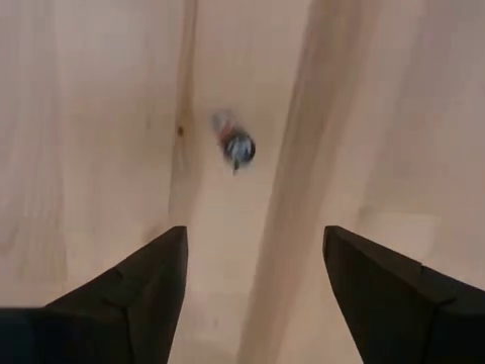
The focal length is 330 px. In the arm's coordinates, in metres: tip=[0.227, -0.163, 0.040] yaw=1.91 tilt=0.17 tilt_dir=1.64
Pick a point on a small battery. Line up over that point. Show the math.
Small battery: at (235, 141)
Going straight down, the gripper lands at: (231, 187)
Error right in the image ≈ 0.002 m
Error up in the image ≈ 0.023 m
Image right, in the arm's axes = (cos(yaw), sin(yaw)) = (cos(1.91), sin(1.91)) = (-0.333, 0.943)
Image up, in the arm's axes = (-sin(yaw), cos(yaw)) = (-0.943, -0.333)
Move = error right · image right + error up · image up = 0.002 · (-0.333, 0.943) + 0.023 · (-0.943, -0.333) = (-0.022, -0.006) m
Goal = tip + move = (0.227, -0.163) + (-0.022, -0.006) = (0.205, -0.169) m
Length of the move = √((-0.022)² + (-0.006)²) = 0.023 m
Already lined up (within 0.02 m)? 0.023 ≥ 0.02, so no
